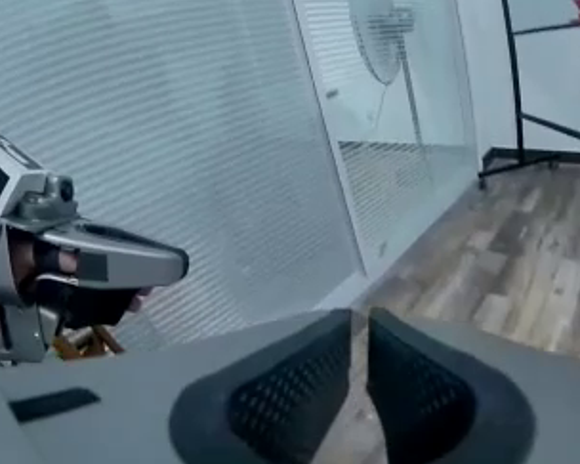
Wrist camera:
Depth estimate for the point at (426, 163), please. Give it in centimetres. It's about 117.9 centimetres away.
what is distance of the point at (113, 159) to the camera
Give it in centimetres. 66.2 centimetres from the camera.
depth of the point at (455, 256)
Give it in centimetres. The camera is 103.8 centimetres from the point at (455, 256).
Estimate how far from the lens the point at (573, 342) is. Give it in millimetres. Approximately 552 millimetres.
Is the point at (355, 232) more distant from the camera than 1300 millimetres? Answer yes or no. No.
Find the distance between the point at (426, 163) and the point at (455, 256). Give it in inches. Roughly 17.7 inches in a straight line.
